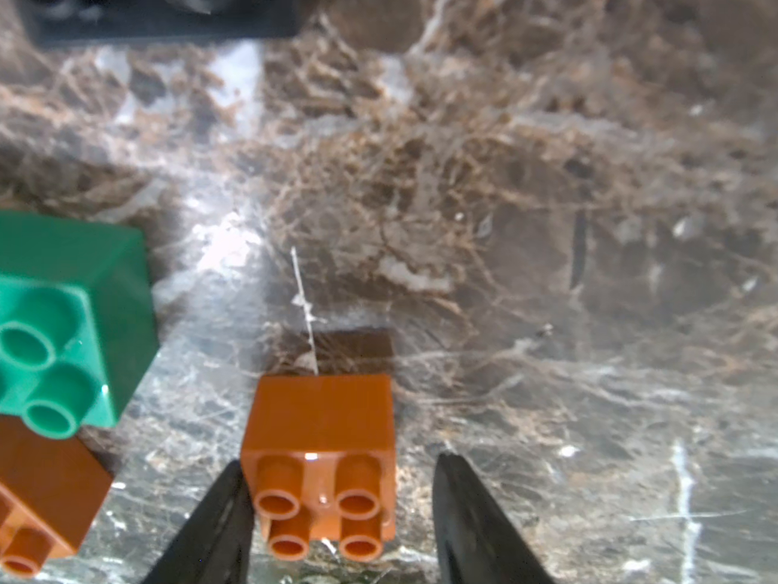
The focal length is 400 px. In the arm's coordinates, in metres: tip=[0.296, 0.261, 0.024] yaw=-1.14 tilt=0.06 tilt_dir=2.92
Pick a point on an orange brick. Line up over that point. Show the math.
Orange brick: pixel (320, 415)
Going straight down, the gripper lands at: (349, 479)
Error right in the picture: about -0.006 m
Error up in the picture: about 0.018 m
Picture right, in the arm's axes = (cos(yaw), sin(yaw)) = (cos(-1.14), sin(-1.14)) = (0.418, -0.909)
Picture up, in the arm's axes = (-sin(yaw), cos(yaw)) = (0.909, 0.418)
Move = error right * picture right + error up * picture up = -0.006 * (0.418, -0.909) + 0.018 * (0.909, 0.418) = (0.014, 0.013) m
Target = tip + move = (0.296, 0.261) + (0.014, 0.013) = (0.310, 0.274) m
Distance to move = sqrt(0.014^2 + 0.013^2) = 0.019 m
Lined up already (within 0.02 m)? 0.019 < 0.02, so yes
